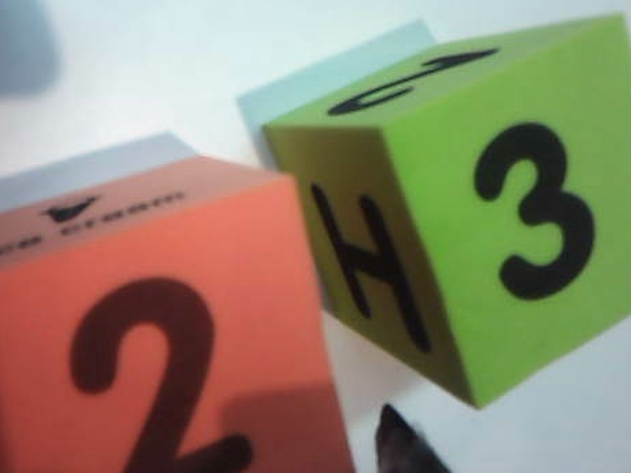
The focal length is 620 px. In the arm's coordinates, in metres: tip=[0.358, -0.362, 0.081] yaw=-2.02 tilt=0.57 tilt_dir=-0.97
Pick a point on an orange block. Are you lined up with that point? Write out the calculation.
Orange block: at (139, 356)
Where the gripper would land: (179, 427)
Offset right in the image ≈ -0.008 m
Offset up in the image ≈ 0.015 m
Image right, in the arm's axes = (cos(yaw), sin(yaw)) = (cos(-2.02), sin(-2.02)) = (-0.434, -0.901)
Image up, in the arm's axes = (-sin(yaw), cos(yaw)) = (0.901, -0.434)
Move = offset right × image right + offset up × image up = -0.008 × (-0.434, -0.901) + 0.015 × (0.901, -0.434) = (0.017, 0.001) m
New position = tip + move = (0.358, -0.362) + (0.017, 0.001) = (0.375, -0.361) m
Distance to move = √(0.017² + 0.001²) = 0.017 m
Lined up (within 0.02 m)? 0.017 < 0.02, so yes
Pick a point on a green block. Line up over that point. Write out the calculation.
Green block: at (477, 232)
Where the gripper would land: (179, 427)
Offset right in the image ≈ 0.043 m
Offset up in the image ≈ 0.030 m
Image right, in the arm's axes = (cos(yaw), sin(yaw)) = (cos(-2.02), sin(-2.02)) = (-0.434, -0.901)
Image up, in the arm's axes = (-sin(yaw), cos(yaw)) = (0.901, -0.434)
Move = offset right × image right + offset up × image up = 0.043 × (-0.434, -0.901) + 0.030 × (0.901, -0.434) = (0.008, -0.052) m
New position = tip + move = (0.358, -0.362) + (0.008, -0.052) = (0.366, -0.414) m
Distance to move = √(0.008² + (-0.052)²) = 0.053 m
Lined up before moving (within 0.02 m)? 0.053 ≥ 0.02, so no
